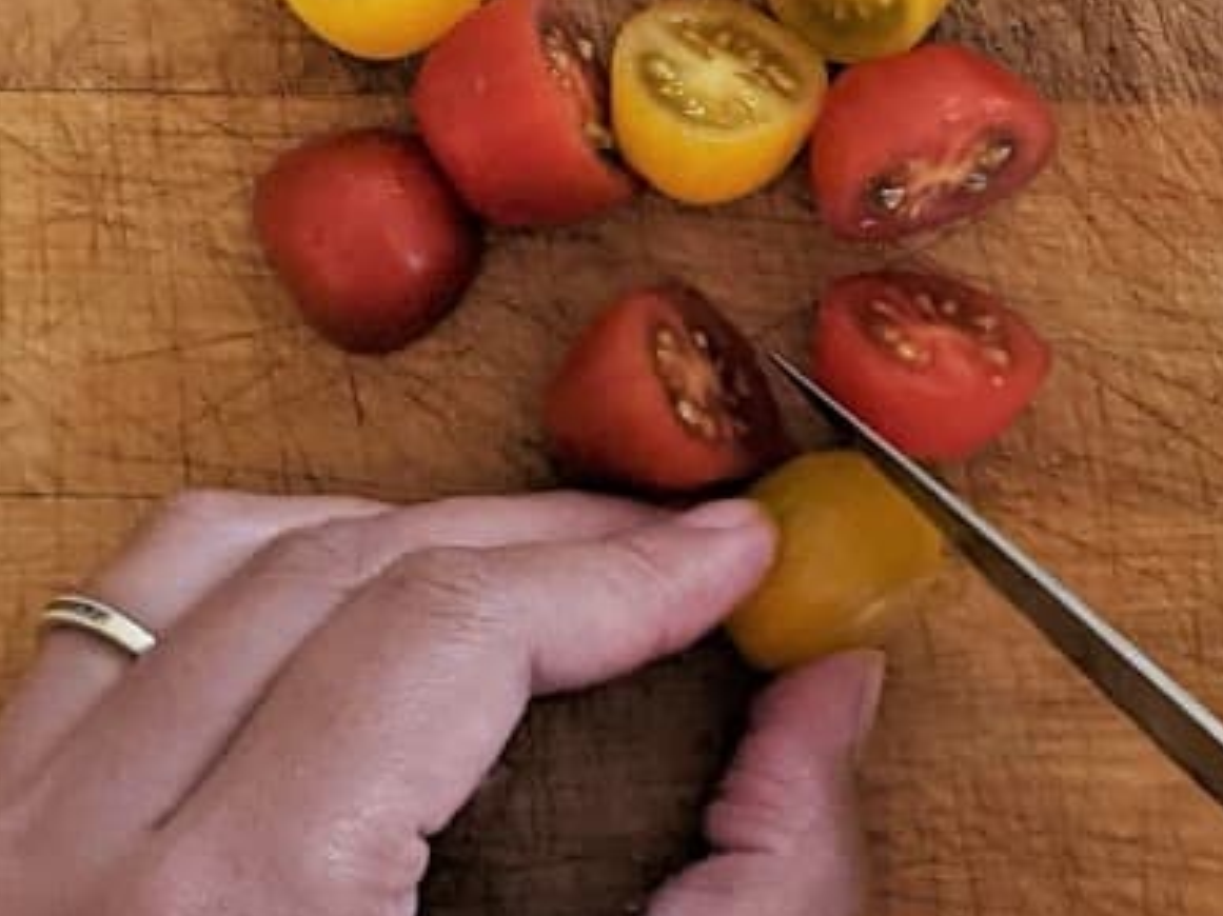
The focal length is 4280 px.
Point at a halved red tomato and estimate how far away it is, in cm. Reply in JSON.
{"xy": [662, 399], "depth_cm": 54.0}
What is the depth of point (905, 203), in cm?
54.6
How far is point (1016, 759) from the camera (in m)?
0.559
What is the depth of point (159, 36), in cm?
56.2
